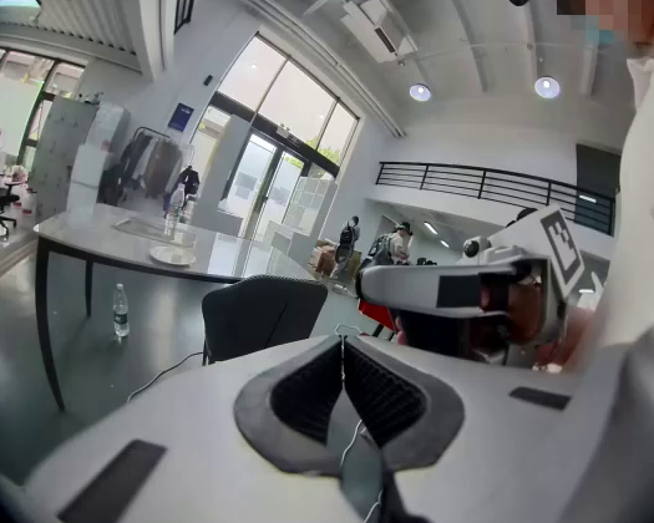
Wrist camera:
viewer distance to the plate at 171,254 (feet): 1.8
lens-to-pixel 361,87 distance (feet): 11.5
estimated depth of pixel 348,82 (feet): 11.5
